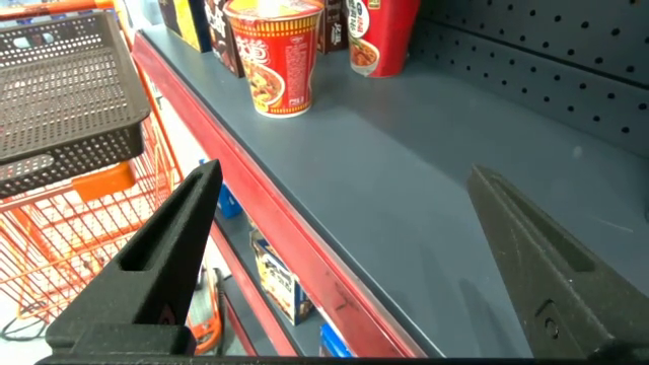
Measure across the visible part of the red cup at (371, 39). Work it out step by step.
Actual span ≈ 7.9 cm
Endpoints: (349, 39), (410, 39)
Apparent span = 410 - 349 = 61 px
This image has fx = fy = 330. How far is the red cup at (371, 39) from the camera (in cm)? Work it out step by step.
Distance = focal length × actual span / apparent span = 330 × 7.9 / 61 = 42.7 cm
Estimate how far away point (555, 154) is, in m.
0.33
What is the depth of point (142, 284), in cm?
7.4
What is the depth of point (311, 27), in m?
0.32
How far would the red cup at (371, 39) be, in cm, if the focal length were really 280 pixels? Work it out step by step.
Distance = focal length × actual span / apparent span = 280 × 7.9 / 61 = 36.3 cm
